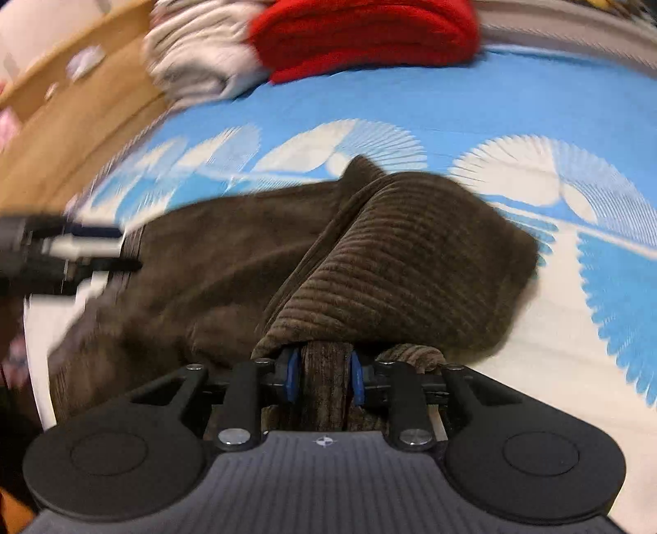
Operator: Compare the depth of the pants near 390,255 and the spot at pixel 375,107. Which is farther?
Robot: The spot at pixel 375,107
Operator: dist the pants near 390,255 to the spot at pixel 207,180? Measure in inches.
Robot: 18.9 inches
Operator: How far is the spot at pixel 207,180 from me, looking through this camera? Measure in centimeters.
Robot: 51.4 centimeters
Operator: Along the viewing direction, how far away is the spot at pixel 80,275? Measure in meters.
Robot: 0.189 meters
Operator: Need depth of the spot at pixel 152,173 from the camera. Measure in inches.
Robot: 26.9 inches
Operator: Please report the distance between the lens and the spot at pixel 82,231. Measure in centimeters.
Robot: 24.6 centimeters
